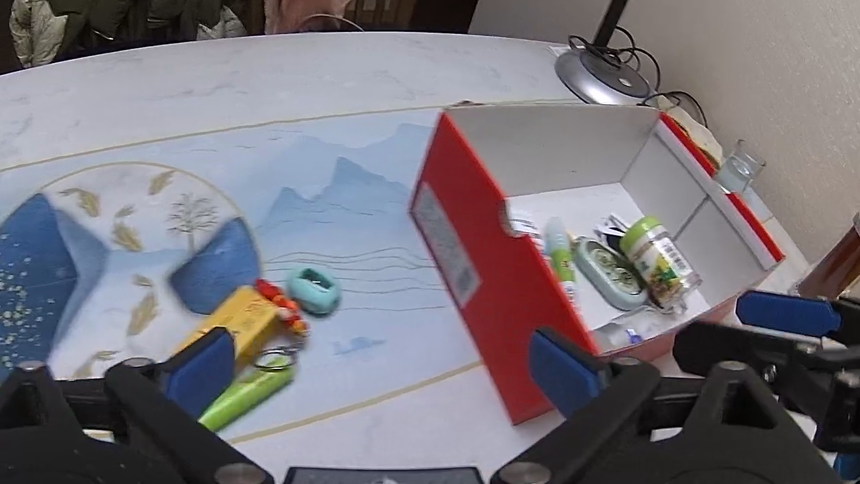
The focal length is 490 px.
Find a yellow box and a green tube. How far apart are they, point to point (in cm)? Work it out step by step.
Yellow box: at (245, 315), depth ≈ 30.0 cm
Green tube: at (256, 386), depth ≈ 28.6 cm
Difference in the image plane ≈ 4.3 cm
Depth difference = 30.0 − 28.6 = 1.4 cm
Distance = √(difference in the image plane² + depth difference²) = √(4.3² + 1.4²) = 4.5 cm
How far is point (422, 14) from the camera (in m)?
2.59
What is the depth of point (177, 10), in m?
1.07
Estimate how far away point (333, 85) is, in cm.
54.8
